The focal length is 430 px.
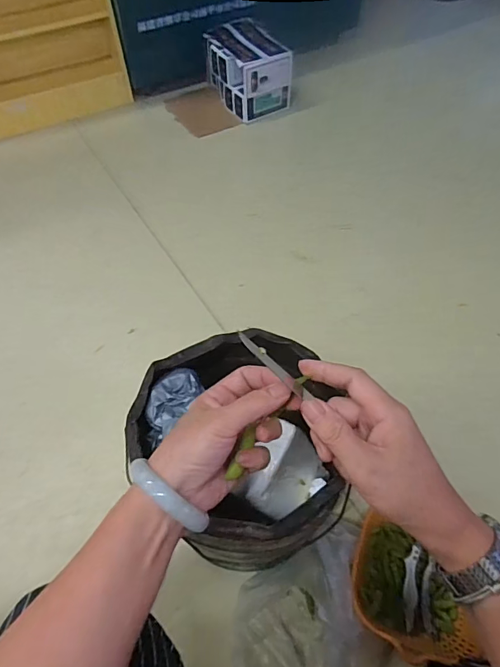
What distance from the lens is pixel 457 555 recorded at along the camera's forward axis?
27.4cm

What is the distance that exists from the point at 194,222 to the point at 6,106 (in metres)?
0.809

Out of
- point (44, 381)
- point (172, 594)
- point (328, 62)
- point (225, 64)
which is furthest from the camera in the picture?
point (328, 62)

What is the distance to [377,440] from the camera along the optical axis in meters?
0.304

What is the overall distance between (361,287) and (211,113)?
909mm

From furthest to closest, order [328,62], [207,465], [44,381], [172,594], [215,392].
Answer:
1. [328,62]
2. [44,381]
3. [172,594]
4. [215,392]
5. [207,465]

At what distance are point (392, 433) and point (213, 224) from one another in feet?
3.262

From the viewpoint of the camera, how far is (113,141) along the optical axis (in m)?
1.424

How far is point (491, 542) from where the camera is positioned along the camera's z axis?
27.4 cm

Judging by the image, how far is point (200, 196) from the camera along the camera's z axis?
50.77 inches

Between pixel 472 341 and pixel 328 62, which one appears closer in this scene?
pixel 472 341

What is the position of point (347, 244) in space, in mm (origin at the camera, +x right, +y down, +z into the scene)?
(264, -240, 1155)

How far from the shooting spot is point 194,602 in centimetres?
73.7

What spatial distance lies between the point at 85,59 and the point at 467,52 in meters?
1.553

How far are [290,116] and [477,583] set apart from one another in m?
1.590

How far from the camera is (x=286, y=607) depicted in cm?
69.6

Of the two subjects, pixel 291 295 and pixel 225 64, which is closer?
pixel 291 295

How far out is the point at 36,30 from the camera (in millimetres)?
1380

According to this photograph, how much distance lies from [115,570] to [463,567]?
225mm

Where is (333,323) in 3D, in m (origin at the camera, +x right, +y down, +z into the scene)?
(0.204, -0.024, 1.045)

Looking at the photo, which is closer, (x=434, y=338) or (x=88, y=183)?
(x=434, y=338)

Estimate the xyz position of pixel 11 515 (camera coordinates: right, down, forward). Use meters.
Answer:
(-0.434, 0.331, 0.778)

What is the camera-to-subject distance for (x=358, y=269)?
113.0cm
